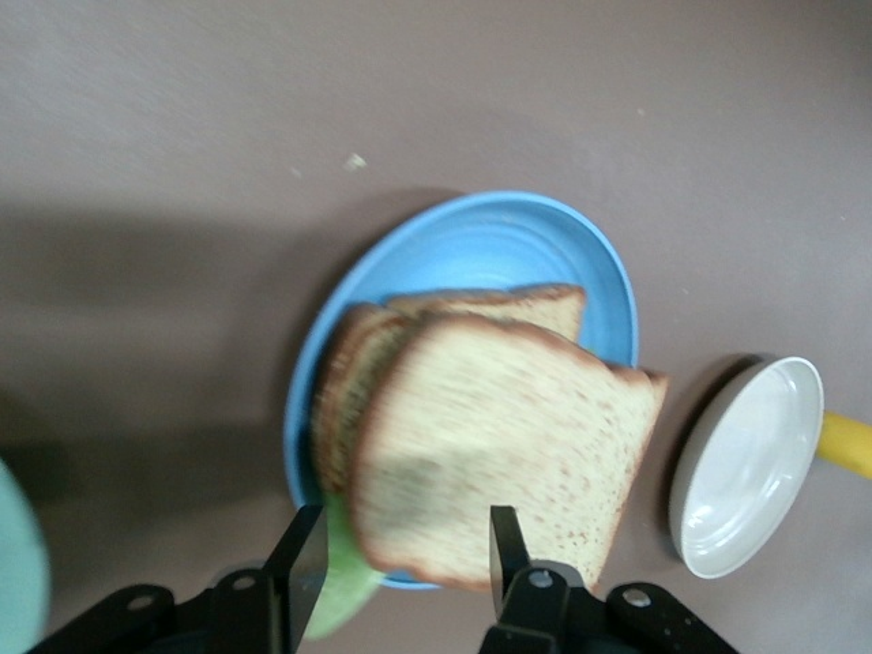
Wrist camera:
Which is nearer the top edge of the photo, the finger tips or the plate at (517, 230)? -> the plate at (517, 230)
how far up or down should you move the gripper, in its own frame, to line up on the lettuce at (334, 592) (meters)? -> down by 0.044 meters
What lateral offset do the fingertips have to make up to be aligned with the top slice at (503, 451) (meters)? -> right by 0.036 meters
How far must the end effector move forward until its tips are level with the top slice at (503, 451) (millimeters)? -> 50 millimeters
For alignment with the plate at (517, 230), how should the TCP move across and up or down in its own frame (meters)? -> right by 0.047 meters and up by 0.103 meters
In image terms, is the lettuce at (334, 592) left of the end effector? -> yes
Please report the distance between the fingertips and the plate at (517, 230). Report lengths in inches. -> 6.0 inches
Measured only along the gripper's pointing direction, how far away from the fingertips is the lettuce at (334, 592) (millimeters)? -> 39 millimeters
